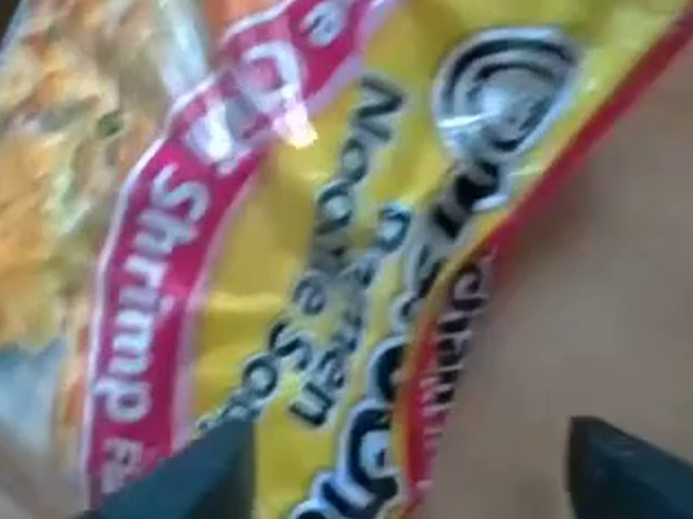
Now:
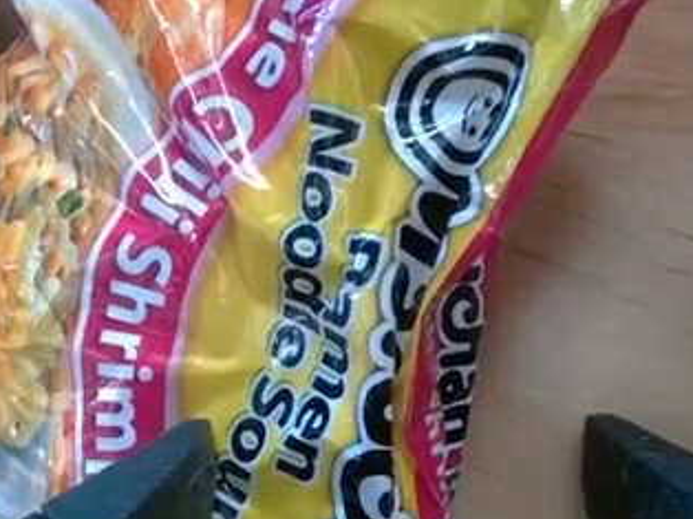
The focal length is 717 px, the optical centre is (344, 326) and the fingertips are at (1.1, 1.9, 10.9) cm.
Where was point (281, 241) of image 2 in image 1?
[315, 198]
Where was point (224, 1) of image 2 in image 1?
out of view
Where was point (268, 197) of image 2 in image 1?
[308, 154]
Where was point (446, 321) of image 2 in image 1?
[451, 291]
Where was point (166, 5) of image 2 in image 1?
out of view
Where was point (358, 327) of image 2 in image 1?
[380, 292]
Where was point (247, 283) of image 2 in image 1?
[278, 233]
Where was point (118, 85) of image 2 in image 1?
[170, 14]
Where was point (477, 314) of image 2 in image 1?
[478, 288]
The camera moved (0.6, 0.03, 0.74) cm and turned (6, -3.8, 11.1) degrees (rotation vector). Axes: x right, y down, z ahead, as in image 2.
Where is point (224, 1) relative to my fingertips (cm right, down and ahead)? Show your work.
In image 1: out of view, so can't triangulate
Depth by eye ≈ 10.0 cm
Right of the camera = (x - centre x) × depth / focal length = (224 - 344) × 10.0 / 717 = -1.7 cm
Down from the camera = (y - centre y) × depth / focal length = (1 - 326) × 10.0 / 717 = -4.5 cm
From the fingertips = (right, down, depth) - fingertips = (-1.7, -4.5, 10.0) - (1.1, 1.9, 10.9) = (-2.8, -6.4, -0.9) cm
Between the fingers? no
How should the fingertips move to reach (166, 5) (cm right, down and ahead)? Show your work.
In image 1: out of view, so can't triangulate
Depth by eye ≈ 10.4 cm
Right of the camera = (x - centre x) × depth / focal length = (166 - 344) × 10.4 / 717 = -2.6 cm
Down from the camera = (y - centre y) × depth / focal length = (5 - 326) × 10.4 / 717 = -4.7 cm
From the fingertips = (right, down, depth) - fingertips = (-2.6, -4.7, 10.4) - (1.1, 1.9, 10.9) = (-3.7, -6.6, -0.5) cm
Between the fingers? no
